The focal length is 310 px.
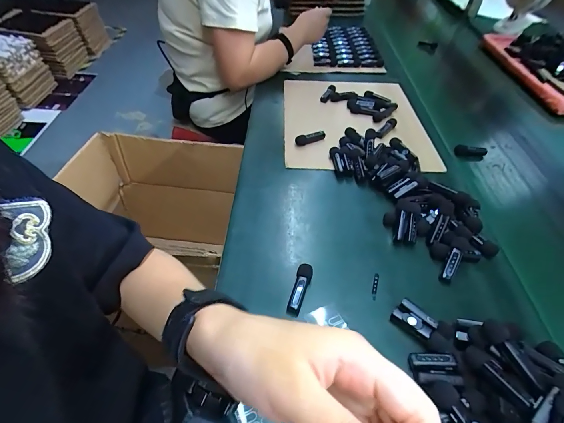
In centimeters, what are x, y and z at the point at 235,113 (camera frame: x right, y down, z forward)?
(-14.3, -29.9, 93.3)

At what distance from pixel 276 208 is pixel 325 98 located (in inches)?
14.75

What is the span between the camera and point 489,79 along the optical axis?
1086 mm

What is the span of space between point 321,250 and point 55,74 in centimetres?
268.6

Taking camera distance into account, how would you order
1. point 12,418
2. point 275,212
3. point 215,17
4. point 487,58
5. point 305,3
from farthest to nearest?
point 305,3, point 487,58, point 215,17, point 275,212, point 12,418

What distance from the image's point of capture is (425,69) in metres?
1.156

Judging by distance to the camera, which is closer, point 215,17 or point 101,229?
point 101,229

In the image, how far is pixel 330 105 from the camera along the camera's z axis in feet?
2.392

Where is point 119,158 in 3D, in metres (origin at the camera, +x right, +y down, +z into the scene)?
(-0.412, -0.134, 0.774)

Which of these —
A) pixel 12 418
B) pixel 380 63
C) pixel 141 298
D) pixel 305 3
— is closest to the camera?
pixel 12 418

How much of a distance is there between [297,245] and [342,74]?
0.593 meters

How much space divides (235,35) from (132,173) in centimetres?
43.5

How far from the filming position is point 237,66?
0.776 metres

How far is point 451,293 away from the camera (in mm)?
389

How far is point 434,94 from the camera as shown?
123.7 centimetres

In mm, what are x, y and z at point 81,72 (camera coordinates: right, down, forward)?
(-1523, -1052, 2328)

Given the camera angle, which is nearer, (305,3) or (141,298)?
(141,298)

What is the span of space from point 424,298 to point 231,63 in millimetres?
699

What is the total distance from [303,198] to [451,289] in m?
0.244

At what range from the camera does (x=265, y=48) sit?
79.1 centimetres

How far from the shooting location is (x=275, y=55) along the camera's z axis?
0.811 metres

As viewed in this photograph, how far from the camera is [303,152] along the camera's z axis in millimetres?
592

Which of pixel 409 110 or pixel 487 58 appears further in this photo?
pixel 487 58
